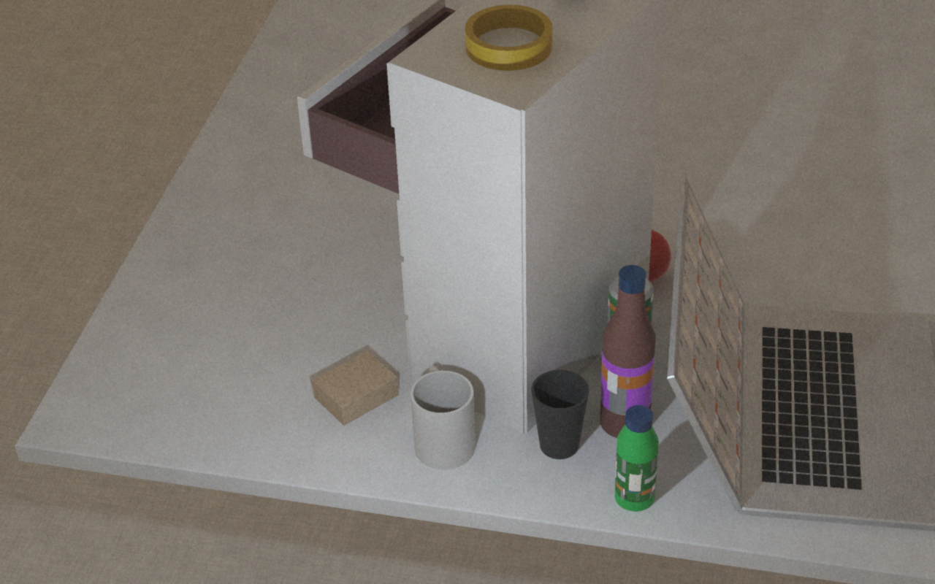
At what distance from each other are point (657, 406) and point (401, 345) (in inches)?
13.14

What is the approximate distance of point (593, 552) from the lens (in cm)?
256.6

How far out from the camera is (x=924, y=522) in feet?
5.815

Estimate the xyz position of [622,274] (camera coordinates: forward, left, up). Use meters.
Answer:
(1.769, -0.171, 0.020)

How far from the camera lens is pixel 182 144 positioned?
3454mm

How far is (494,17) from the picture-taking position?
1.716 m

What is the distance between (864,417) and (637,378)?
286 millimetres

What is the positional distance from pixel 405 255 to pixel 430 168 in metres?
0.148

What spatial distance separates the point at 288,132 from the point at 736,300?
75.4 centimetres

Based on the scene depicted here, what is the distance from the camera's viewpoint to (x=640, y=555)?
2.560 metres

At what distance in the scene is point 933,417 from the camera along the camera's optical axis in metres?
1.894

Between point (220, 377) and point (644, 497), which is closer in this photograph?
point (644, 497)

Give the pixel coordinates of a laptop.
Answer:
(801,396)

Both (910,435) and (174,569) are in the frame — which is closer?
(910,435)

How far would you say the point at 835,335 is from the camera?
2.005m

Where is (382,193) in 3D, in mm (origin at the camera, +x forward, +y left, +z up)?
(2274, 120, 139)

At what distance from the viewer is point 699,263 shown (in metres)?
1.892

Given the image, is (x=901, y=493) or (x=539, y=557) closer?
(x=901, y=493)
